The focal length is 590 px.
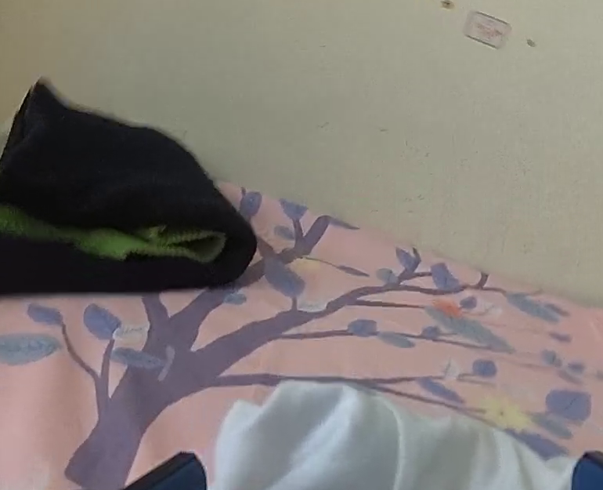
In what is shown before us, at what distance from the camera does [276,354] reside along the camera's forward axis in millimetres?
301

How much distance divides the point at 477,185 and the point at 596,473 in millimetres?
407

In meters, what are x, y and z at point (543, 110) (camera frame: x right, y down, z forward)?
(0.205, -0.122, 0.468)

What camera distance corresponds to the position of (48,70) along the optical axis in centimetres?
51.1

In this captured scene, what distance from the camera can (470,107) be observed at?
1.565 feet

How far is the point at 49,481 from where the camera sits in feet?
0.592

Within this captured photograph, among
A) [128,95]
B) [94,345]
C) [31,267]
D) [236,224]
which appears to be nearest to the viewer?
[94,345]

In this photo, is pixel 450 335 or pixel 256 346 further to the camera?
pixel 450 335

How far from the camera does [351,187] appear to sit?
0.513 metres

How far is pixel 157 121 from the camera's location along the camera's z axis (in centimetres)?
51.7

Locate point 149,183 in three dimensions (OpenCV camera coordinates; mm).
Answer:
(-94, -39, 352)

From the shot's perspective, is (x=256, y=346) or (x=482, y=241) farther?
(x=482, y=241)

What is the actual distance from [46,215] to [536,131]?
0.392 meters

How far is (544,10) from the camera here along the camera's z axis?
440 millimetres

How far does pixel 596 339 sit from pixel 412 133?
0.235m

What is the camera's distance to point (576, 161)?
0.477 m

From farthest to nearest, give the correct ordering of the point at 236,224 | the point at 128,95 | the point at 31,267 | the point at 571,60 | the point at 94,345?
the point at 128,95, the point at 571,60, the point at 236,224, the point at 31,267, the point at 94,345

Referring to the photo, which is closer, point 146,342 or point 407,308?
point 146,342

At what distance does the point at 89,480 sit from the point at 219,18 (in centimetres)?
40.5

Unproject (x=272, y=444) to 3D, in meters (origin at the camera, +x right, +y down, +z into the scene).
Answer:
(-0.009, 0.058, 0.165)

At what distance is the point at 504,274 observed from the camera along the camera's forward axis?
0.518 metres

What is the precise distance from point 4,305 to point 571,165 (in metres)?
0.454

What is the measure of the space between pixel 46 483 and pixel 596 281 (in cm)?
49.8
